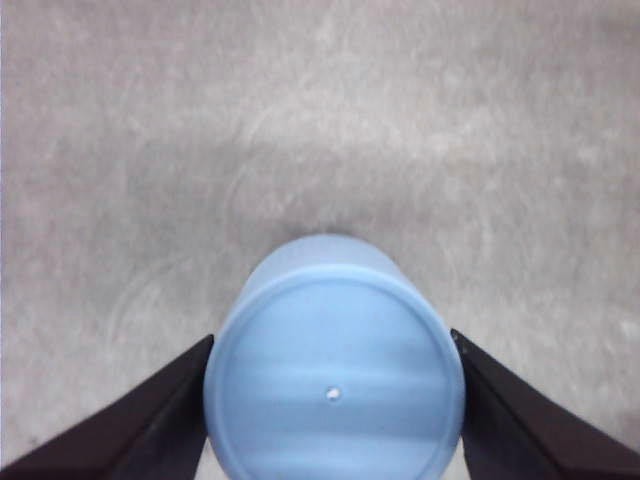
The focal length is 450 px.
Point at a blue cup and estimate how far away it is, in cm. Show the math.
Pixel: (334, 380)
Endpoints: (210, 357), (458, 357)
Size in the image = 458 − 210 = 248 px
True size ≈ 5.3 cm
Distance from the camera = focal length × true size / size in the image = 450 × 5.3 / 248 = 9.6 cm
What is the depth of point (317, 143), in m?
0.218
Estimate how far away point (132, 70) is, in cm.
21.3
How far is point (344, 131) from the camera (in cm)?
22.0
